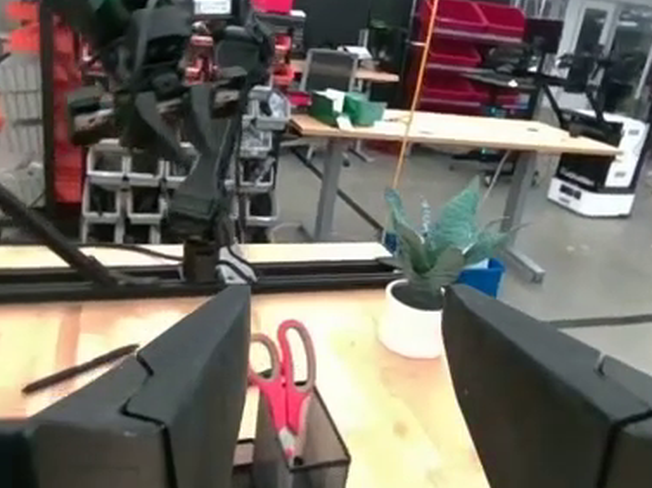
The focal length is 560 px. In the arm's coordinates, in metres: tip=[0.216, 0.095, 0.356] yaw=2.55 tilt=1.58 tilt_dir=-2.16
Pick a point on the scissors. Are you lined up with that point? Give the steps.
Scissors: pixel (286, 393)
Spot straight below the gripper: below the picture
Offset right in the picture ≈ 0.011 m
Offset up in the picture ≈ 0.328 m
Picture right, in the arm's axes = (cos(yaw), sin(yaw)) = (cos(2.55), sin(2.55)) = (-0.830, 0.558)
Picture up, in the arm's axes = (-sin(yaw), cos(yaw)) = (-0.558, -0.830)
Move = offset right * picture right + offset up * picture up = 0.011 * (-0.830, 0.558) + 0.328 * (-0.558, -0.830) = (-0.192, -0.266) m
Goal = tip + move = (0.216, 0.095) + (-0.192, -0.266) = (0.024, -0.171) m
Length of the move = sqrt((-0.192)^2 + (-0.266)^2) = 0.328 m
Lined up (within 0.02 m)? 0.328 >= 0.02, so no
